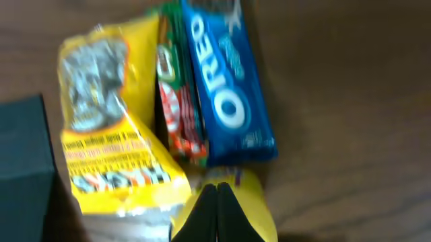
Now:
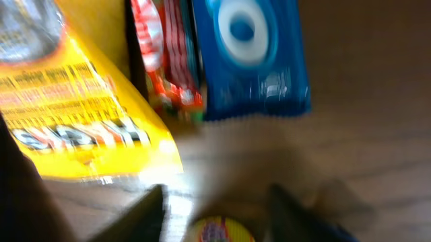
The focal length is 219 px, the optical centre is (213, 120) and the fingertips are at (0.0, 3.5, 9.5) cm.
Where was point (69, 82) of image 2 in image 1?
[121, 142]
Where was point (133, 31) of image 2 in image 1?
[161, 109]
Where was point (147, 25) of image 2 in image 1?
[170, 105]
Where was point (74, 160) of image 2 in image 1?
[113, 198]
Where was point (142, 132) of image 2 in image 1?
[165, 174]
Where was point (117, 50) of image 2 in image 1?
[150, 120]
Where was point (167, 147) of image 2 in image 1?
[182, 184]
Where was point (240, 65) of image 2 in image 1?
[229, 128]
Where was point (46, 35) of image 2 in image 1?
[107, 113]
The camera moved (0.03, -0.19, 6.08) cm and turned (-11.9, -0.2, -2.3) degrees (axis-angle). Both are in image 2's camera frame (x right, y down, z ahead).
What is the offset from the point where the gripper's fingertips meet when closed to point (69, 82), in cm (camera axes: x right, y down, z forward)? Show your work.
Same point in image 1: (121, 142)
Lens distortion: small
With the camera's turn undone = (121, 142) rotated by (11.9, 0.2, 2.3) degrees = (122, 93)
Parallax in x = 122 - 69 = 53 px
Pixels from centre = 122 - 213 = -91 px
Depth = (focal length * move right - pixels from centre * move ahead) / parallax = (219 * 0.03 - (-91) * 6.08) / 53 = (6.57 - (-553.28)) / 53 = 559.85 / 53 = 10.6 cm
Right of the camera = (x - centre x) * depth / focal length = (69 - 213) * 10.6 / 219 = -7.0 cm
Down from the camera = (y - centre y) * depth / focal length = (82 - 120) * 10.6 / 219 = -1.8 cm
From the fingertips = (right, down, depth) - fingertips = (-7.0, -1.8, 10.6) - (0.0, 3.5, 9.5) = (-7.0, -5.3, 1.1) cm
Between the fingers? no
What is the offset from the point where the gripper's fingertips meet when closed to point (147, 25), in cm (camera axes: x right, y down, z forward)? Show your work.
Same point in image 1: (170, 105)
Lens distortion: small
With the camera's turn undone = (170, 105) rotated by (11.9, 0.2, 2.3) degrees = (171, 56)
Parallax in y = 56 - 25 = 31 px
Pixels from centre = 56 - 120 = -64 px
Depth = (focal length * move down - pixels from centre * move ahead) / parallax = (219 * (-0.19) - (-64) * 6.08) / 31 = (-41.61 - (-389.12)) / 31 = 347.51 / 31 = 11.2 cm
Right of the camera = (x - centre x) * depth / focal length = (147 - 213) * 11.2 / 219 = -3.4 cm
Down from the camera = (y - centre y) * depth / focal length = (25 - 120) * 11.2 / 219 = -4.9 cm
From the fingertips = (right, down, depth) - fingertips = (-3.4, -4.9, 11.2) - (0.0, 3.5, 9.5) = (-3.4, -8.4, 1.7) cm
Between the fingers? no
